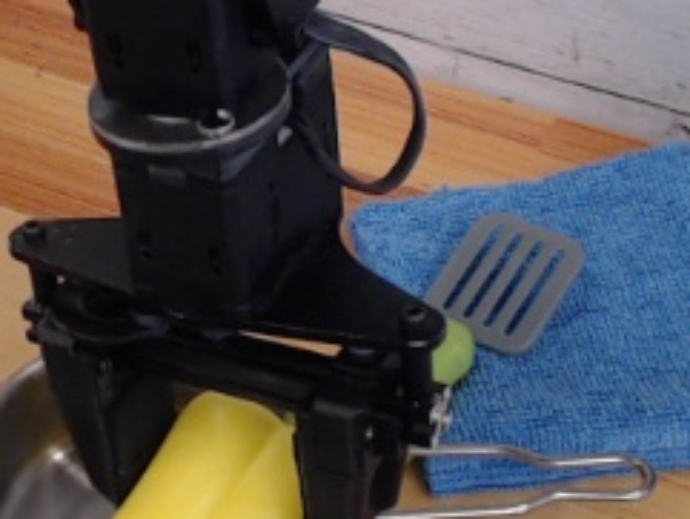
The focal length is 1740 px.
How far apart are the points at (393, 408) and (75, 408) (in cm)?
7.9
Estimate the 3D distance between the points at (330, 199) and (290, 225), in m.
0.018
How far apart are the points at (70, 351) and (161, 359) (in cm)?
2.0
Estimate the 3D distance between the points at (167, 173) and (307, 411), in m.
0.057
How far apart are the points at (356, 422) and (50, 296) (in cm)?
8.4
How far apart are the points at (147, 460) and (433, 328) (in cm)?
10.0
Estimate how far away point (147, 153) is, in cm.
32.8
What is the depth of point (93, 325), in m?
0.389
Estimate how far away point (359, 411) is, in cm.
34.9
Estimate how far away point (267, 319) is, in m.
0.353
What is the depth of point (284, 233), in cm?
36.1
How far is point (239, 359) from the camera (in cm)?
37.3
